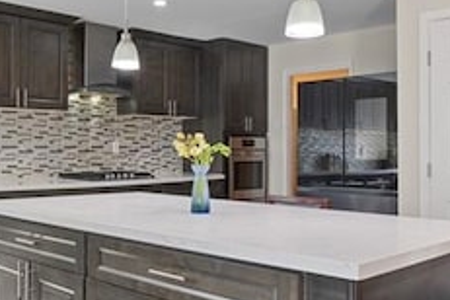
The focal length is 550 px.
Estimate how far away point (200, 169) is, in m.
2.254
